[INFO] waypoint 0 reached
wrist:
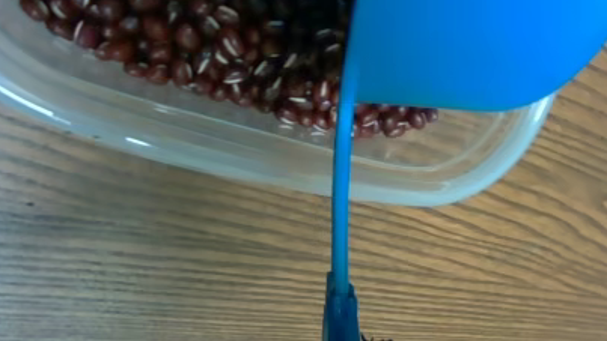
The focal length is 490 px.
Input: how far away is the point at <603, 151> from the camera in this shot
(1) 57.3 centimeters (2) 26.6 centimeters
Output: 2
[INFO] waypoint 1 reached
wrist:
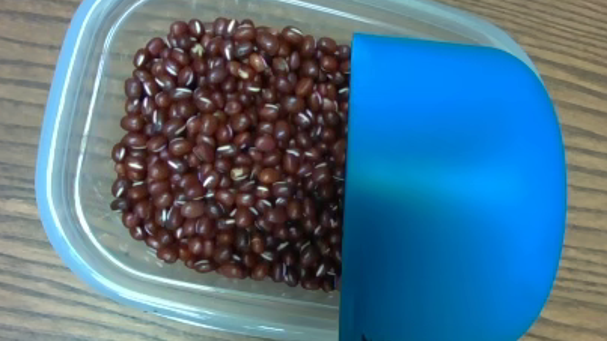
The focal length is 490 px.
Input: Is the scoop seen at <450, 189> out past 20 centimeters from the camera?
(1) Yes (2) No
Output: 2
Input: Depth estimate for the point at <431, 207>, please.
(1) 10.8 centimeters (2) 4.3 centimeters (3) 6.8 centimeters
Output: 1
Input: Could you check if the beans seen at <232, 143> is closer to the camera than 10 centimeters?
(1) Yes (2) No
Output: 2
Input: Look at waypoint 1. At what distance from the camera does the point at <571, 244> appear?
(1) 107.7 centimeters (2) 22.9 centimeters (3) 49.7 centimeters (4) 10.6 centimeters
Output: 2
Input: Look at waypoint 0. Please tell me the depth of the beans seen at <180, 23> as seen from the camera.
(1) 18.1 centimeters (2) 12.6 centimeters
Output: 2
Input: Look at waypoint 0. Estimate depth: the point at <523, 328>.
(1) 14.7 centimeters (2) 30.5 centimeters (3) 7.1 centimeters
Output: 2
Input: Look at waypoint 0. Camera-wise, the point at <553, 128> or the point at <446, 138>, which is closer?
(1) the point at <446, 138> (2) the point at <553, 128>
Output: 1
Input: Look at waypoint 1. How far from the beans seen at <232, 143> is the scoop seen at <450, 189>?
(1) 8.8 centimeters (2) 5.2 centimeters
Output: 1
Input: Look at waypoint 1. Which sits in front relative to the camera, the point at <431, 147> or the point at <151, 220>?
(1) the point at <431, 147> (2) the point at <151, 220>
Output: 1
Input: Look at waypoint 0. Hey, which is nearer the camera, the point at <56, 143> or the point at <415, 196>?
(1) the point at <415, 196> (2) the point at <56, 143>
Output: 1
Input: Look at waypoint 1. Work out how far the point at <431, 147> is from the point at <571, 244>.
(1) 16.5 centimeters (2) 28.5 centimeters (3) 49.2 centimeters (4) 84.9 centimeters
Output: 1
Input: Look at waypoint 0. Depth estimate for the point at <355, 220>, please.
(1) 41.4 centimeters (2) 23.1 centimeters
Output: 2
